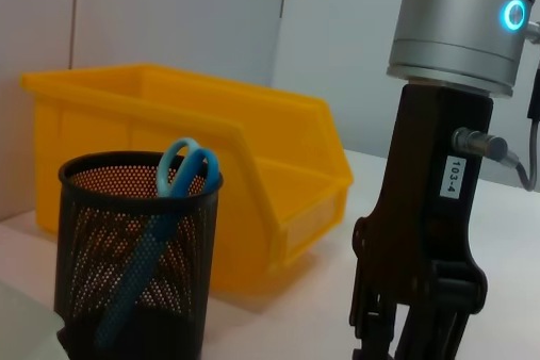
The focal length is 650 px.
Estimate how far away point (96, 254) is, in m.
0.315
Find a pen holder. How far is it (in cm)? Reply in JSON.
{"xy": [112, 206], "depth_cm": 30.5}
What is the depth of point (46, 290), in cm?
41.6
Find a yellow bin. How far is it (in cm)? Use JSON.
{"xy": [276, 142], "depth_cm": 54.3}
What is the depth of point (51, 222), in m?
0.494
